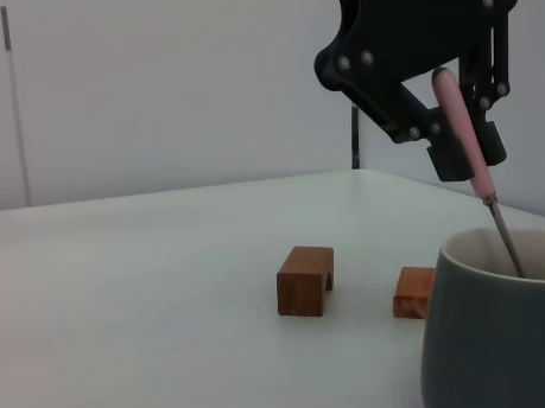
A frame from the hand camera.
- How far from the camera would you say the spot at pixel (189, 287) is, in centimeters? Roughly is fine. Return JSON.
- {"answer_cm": 52}
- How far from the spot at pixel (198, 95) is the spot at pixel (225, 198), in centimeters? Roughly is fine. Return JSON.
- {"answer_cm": 13}
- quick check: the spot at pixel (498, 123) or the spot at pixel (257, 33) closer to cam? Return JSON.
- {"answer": "spot at pixel (498, 123)"}
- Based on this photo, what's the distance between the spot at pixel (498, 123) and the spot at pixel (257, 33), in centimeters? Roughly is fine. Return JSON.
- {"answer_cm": 30}
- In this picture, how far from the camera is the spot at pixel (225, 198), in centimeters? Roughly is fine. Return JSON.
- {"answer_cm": 80}
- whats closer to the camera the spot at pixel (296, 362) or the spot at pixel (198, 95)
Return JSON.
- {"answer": "spot at pixel (296, 362)"}
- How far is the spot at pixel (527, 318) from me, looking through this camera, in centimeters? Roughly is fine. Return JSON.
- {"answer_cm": 26}
